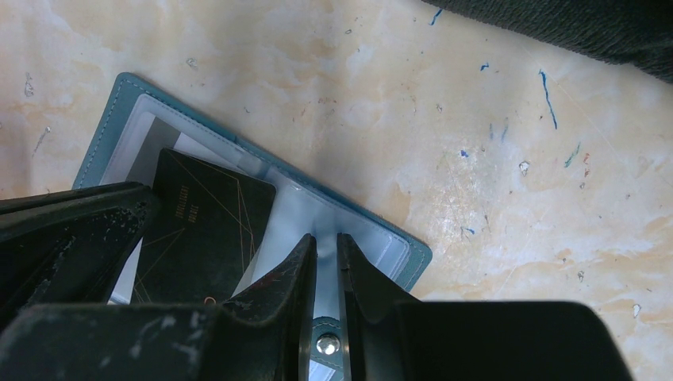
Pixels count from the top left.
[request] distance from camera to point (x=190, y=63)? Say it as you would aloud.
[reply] One hundred forty-seven millimetres.
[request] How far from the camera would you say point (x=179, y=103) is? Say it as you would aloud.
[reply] One hundred forty-nine millimetres.
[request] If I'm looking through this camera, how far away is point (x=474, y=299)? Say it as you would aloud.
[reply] One hundred sixty millimetres.
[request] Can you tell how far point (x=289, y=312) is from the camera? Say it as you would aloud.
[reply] Seventy millimetres.
